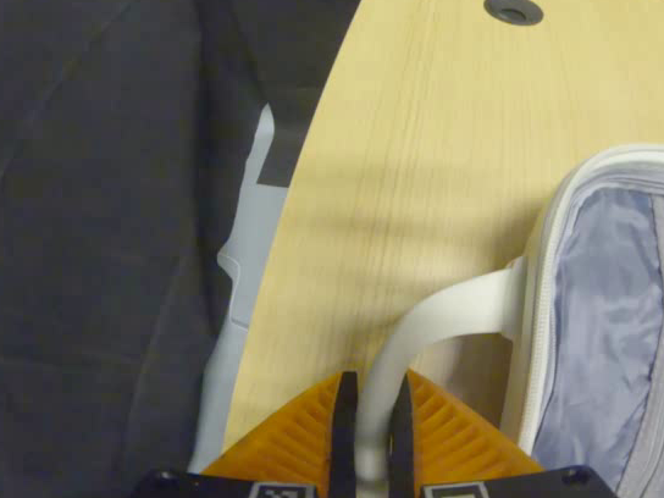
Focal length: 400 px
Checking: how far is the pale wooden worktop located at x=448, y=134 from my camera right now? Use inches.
About 9.8 inches.
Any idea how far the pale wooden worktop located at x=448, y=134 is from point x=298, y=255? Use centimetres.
About 13.8 centimetres.
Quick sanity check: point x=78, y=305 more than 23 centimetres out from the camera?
Yes.
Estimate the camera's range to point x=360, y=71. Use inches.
About 11.0 inches.
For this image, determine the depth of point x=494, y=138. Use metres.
About 0.242 metres.
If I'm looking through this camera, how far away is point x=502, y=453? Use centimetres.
About 8.6 centimetres.
